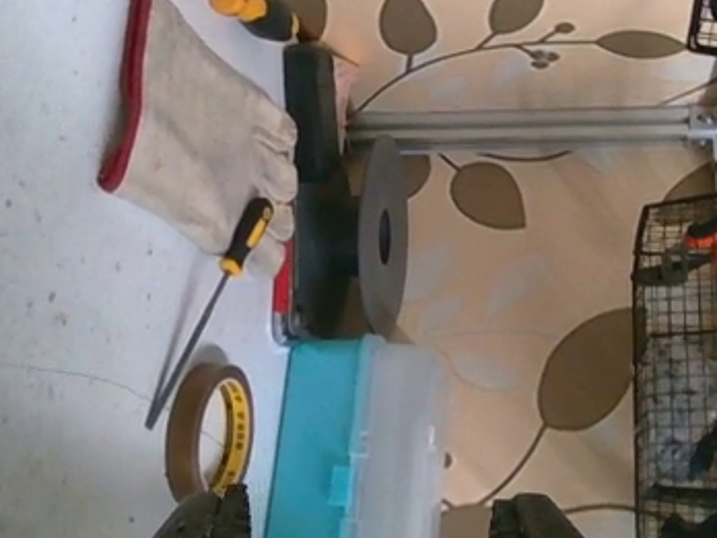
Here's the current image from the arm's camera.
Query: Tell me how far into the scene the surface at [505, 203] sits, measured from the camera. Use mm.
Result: Somewhere near 861mm.
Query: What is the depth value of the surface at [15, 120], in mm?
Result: It's 364mm away.
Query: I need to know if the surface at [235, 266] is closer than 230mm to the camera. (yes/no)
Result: no
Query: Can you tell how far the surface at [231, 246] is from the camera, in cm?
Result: It's about 53.9cm away.
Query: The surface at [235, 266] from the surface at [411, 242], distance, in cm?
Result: It's about 37.1cm.
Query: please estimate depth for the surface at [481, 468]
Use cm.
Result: I'd estimate 77.5cm.
